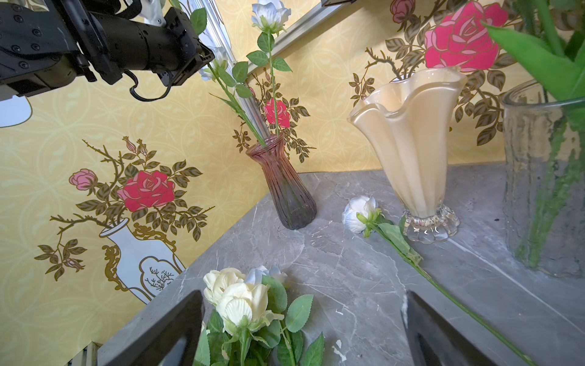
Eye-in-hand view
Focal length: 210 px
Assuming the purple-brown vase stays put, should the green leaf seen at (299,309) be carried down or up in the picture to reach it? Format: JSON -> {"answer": "up"}
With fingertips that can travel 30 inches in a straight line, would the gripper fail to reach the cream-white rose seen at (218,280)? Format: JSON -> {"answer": false}
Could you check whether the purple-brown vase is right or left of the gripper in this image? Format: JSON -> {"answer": "left"}
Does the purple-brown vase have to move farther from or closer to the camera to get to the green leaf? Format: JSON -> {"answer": "closer"}
